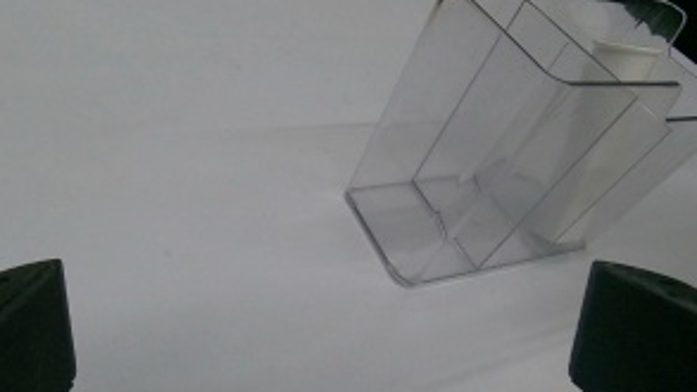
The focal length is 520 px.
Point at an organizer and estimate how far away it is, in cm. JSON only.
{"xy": [548, 112], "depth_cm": 15.1}
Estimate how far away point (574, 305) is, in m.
0.244
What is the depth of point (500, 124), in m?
0.164
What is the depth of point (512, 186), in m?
0.180
